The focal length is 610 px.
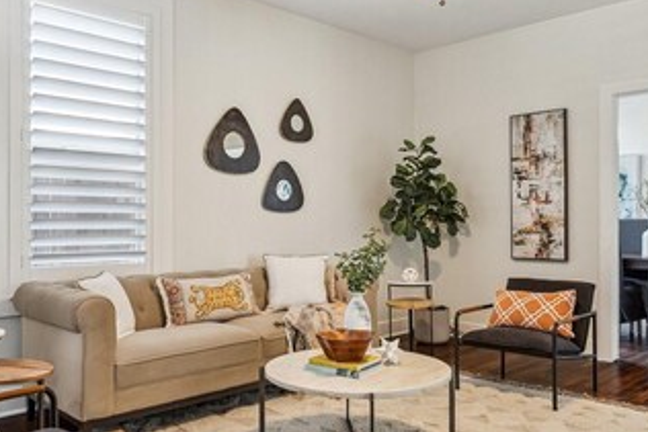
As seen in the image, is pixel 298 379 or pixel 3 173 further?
pixel 3 173

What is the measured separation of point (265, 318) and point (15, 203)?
1.76 metres

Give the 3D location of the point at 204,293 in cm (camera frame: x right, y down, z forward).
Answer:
(-82, 53, 415)

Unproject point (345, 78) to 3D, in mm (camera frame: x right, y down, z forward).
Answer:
(203, -1325, 5925)

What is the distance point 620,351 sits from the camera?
556 centimetres

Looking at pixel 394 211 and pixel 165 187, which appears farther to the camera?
pixel 394 211

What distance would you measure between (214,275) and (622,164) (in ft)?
22.0

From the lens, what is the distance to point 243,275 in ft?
14.8

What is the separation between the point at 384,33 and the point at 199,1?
1996 millimetres

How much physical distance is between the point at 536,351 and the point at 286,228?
7.72 ft

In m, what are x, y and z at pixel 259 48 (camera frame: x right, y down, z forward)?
(-0.55, -1.41, 5.16)

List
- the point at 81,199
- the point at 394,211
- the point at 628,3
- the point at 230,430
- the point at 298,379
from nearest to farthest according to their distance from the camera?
the point at 298,379, the point at 230,430, the point at 81,199, the point at 628,3, the point at 394,211

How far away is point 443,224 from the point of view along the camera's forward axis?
6.25m

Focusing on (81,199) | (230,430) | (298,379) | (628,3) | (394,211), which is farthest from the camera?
(394,211)

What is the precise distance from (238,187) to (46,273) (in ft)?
5.45

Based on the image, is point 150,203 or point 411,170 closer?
point 150,203

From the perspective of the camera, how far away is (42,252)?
153 inches

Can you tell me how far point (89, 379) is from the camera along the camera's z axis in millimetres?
3112

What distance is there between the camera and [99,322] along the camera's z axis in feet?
10.3

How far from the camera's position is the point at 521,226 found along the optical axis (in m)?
5.73

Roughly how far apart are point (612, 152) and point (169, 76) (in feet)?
12.0

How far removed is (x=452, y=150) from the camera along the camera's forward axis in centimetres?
630

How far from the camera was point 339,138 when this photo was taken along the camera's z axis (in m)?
5.89
